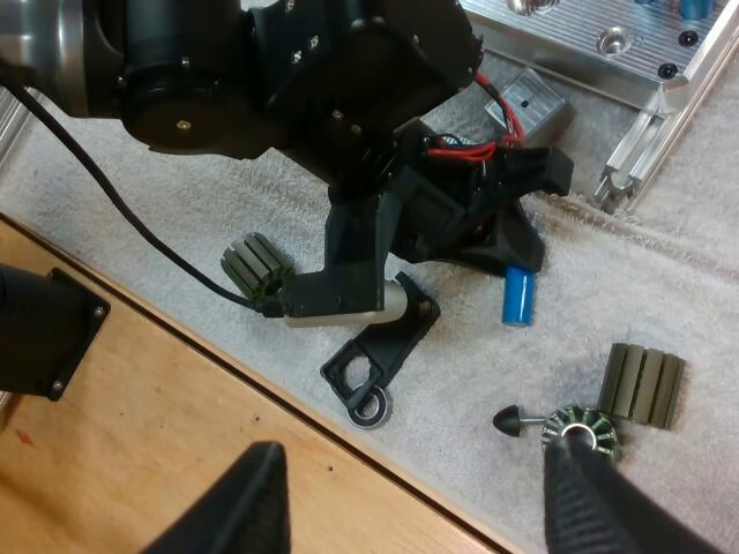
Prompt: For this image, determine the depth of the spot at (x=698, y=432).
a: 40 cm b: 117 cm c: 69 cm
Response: a

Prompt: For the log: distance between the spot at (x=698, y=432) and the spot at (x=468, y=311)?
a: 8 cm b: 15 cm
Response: b

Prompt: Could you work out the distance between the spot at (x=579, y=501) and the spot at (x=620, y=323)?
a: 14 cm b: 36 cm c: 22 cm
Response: b

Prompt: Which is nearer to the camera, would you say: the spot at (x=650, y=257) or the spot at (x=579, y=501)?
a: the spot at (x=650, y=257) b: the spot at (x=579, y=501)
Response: b

